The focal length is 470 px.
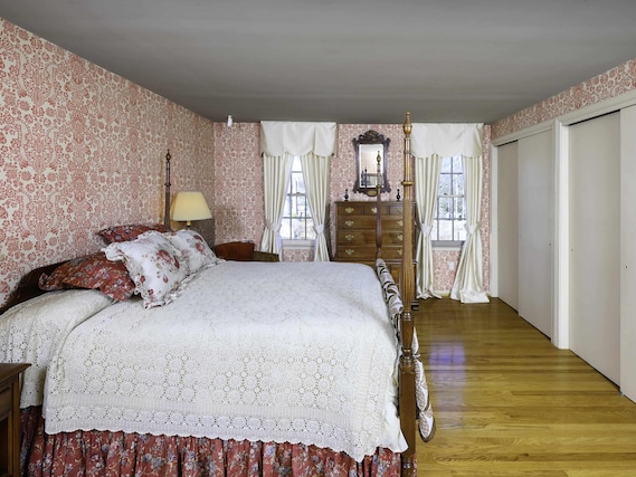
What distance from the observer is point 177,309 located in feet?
8.07

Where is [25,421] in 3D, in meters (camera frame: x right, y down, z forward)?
(-1.41, 0.88, 2.27)

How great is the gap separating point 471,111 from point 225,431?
4344mm

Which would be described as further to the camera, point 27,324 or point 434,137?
point 434,137

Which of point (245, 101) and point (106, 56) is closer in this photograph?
point (106, 56)

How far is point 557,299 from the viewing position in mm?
4336

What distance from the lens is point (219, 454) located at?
218cm

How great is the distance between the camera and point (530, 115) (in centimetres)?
496

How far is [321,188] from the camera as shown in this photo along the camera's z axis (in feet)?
20.2

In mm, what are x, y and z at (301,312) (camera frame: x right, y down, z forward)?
(-85, 371, 2384)

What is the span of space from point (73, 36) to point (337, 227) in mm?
3617

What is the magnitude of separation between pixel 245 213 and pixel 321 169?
1.17m

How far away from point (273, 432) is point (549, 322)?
350cm

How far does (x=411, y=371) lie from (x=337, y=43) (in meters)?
1.94

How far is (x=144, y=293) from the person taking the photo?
2.58m

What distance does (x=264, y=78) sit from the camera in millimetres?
3770

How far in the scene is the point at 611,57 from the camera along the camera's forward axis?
3177 mm

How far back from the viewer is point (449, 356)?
4.07 m

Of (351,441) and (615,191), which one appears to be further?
(615,191)

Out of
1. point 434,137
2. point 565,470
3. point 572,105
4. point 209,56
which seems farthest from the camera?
point 434,137

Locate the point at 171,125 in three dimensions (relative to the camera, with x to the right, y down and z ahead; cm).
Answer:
(-146, -112, 471)

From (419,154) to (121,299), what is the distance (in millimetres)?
4557

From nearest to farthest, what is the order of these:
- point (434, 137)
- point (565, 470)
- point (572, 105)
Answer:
point (565, 470)
point (572, 105)
point (434, 137)
